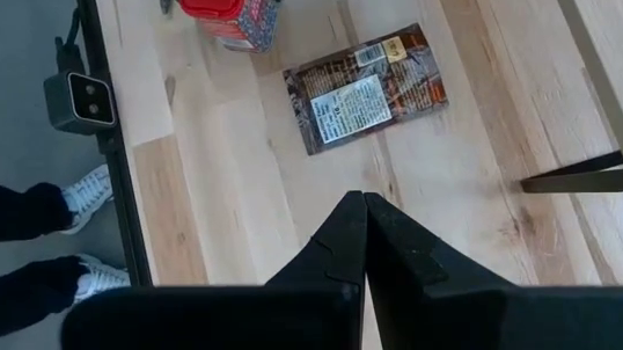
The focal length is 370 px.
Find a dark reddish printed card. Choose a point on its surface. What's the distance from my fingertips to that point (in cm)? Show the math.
Where the fingertips would meet: at (364, 206), depth: about 10.9 cm
Dark reddish printed card: at (369, 87), depth: about 31.7 cm
Ahead = object depth - fingertip depth = 31.7 - 10.9 = 20.8 cm
Right of the fingertips: about 2.5 cm
Down from the fingertips: about -6.6 cm
Total distance = sqrt(ahead^2 + right^2 + down^2) = sqrt(20.8^2 + 2.5^2 + (-6.6)^2) = 22.0 cm
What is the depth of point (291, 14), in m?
0.35
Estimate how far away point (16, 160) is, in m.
1.22
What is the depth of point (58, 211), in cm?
108.9
